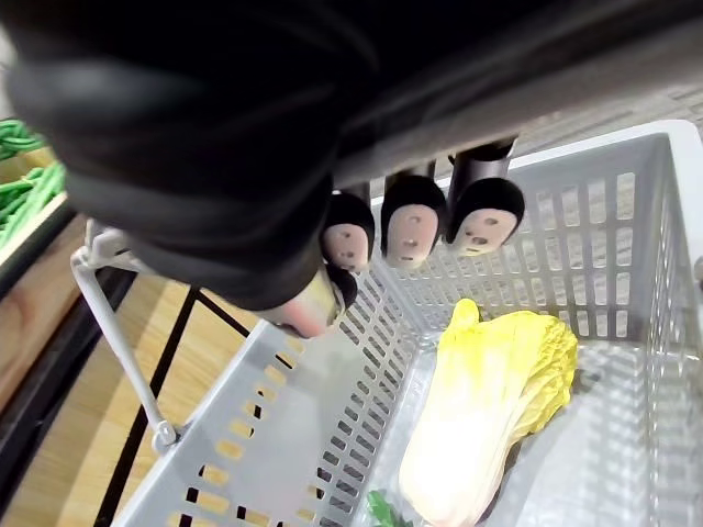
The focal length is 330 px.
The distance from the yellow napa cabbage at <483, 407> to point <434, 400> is 45 millimeters.
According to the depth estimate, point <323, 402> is 289 millimeters from the camera.
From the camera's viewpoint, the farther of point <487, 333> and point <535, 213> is point <487, 333>.
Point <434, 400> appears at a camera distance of 308 millimeters.
